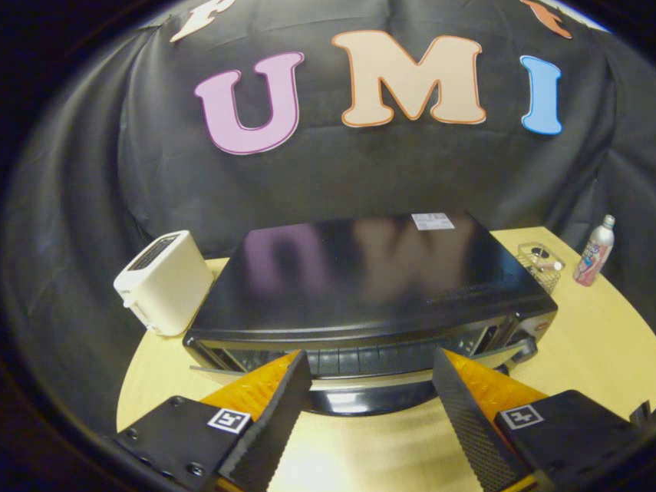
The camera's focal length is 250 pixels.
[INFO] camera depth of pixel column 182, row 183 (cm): 63
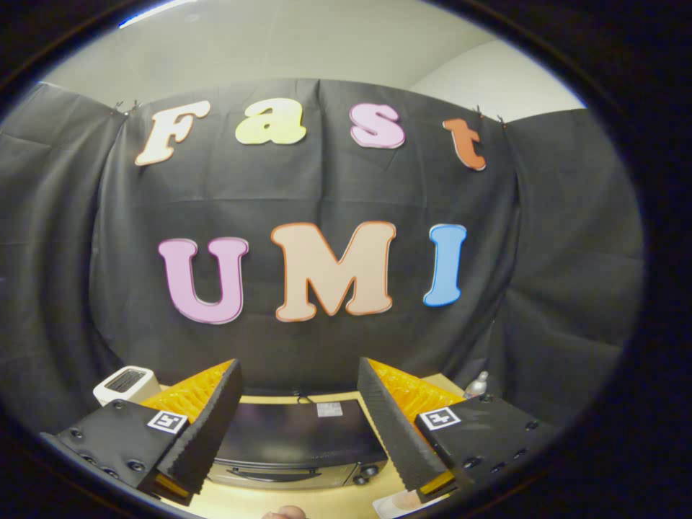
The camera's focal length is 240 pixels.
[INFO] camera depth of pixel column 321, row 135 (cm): 65
